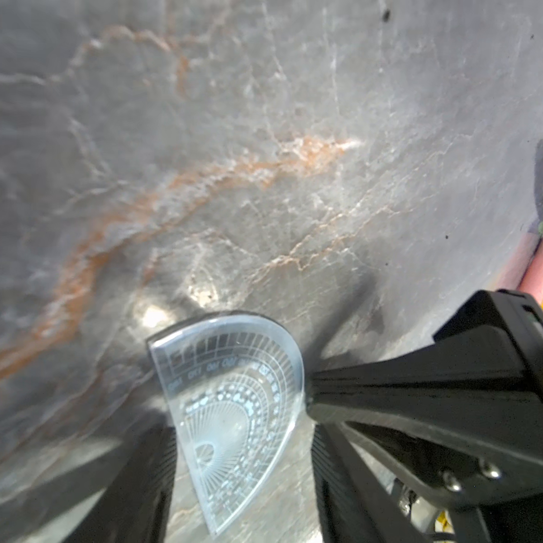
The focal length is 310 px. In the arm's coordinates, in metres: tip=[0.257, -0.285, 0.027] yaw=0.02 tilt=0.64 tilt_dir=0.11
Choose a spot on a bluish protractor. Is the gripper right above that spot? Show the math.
Bluish protractor: pixel (226, 412)
Spot straight below the gripper: (212, 408)
Offset right in the picture ≈ 0.005 m
Offset up in the picture ≈ -0.006 m
Picture right, in the arm's axes = (cos(yaw), sin(yaw)) = (cos(0.02), sin(0.02)) = (1.000, 0.020)
Picture up, in the arm's axes = (-sin(yaw), cos(yaw)) = (-0.020, 1.000)
Move = offset right · picture right + offset up · picture up = 0.005 · (1.000, 0.020) + (-0.006) · (-0.020, 1.000) = (0.005, -0.006) m
New position = tip + move = (0.257, -0.285) + (0.005, -0.006) = (0.262, -0.291) m
Length of the move = √(0.005² + (-0.006)²) = 0.008 m
Lined up (within 0.02 m)? 0.008 < 0.02, so yes
